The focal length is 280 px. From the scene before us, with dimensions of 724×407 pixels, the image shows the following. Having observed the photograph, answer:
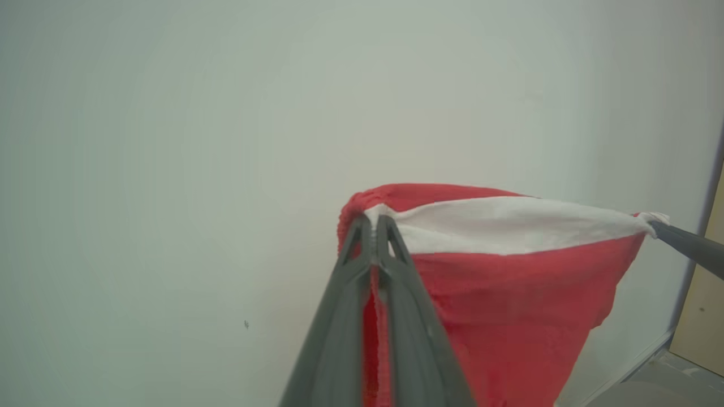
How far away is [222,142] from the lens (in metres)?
0.26

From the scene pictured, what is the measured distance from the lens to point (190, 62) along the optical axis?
0.26 metres

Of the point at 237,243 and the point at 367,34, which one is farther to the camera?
the point at 367,34

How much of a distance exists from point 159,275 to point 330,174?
0.615 ft

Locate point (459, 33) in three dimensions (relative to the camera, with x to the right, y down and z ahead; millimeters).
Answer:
(132, -251, 371)

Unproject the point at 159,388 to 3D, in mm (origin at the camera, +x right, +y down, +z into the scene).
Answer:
(-192, 165, 247)

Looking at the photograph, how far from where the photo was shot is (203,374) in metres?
0.26

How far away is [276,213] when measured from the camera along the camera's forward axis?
0.906 ft

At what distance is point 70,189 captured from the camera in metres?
0.20

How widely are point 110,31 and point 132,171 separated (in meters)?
0.14

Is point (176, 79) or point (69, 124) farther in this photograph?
point (176, 79)

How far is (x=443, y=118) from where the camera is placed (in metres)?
0.39

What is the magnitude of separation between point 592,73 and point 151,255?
28.00 inches

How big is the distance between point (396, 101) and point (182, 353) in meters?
0.37

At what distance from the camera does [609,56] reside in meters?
0.48

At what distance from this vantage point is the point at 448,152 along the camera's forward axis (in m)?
0.40

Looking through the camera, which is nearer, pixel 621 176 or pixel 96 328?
pixel 96 328
